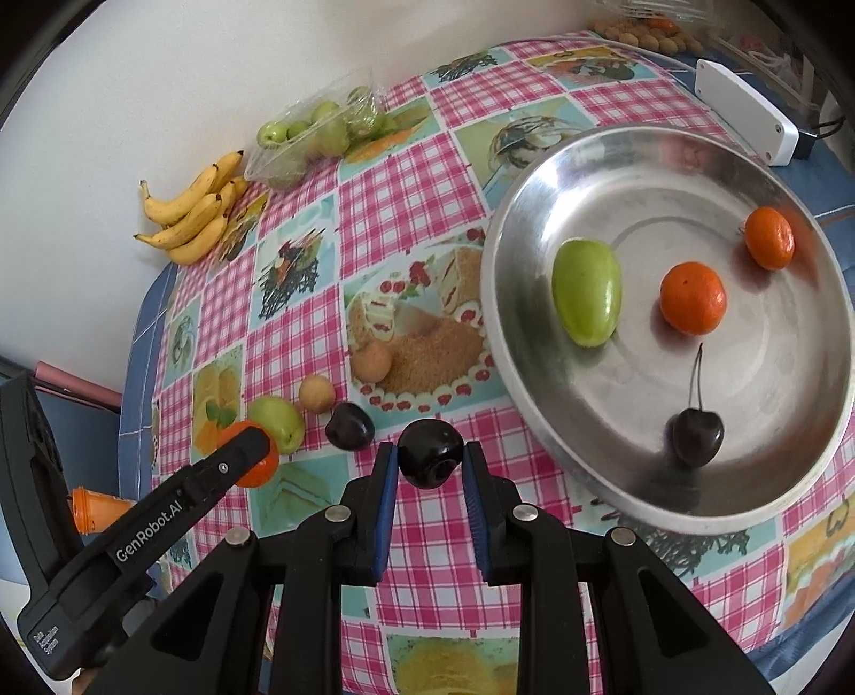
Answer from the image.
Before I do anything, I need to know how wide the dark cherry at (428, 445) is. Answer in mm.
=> 24 mm
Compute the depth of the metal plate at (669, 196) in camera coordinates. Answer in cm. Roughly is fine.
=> 15 cm
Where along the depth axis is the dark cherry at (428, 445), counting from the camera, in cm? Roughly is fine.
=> 12 cm
